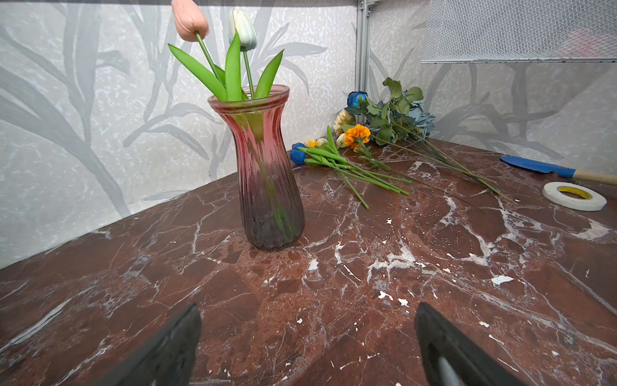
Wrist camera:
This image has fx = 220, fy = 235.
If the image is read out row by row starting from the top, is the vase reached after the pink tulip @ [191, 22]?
yes
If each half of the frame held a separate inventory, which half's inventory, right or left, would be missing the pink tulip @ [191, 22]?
right
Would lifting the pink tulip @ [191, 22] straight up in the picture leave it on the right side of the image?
no
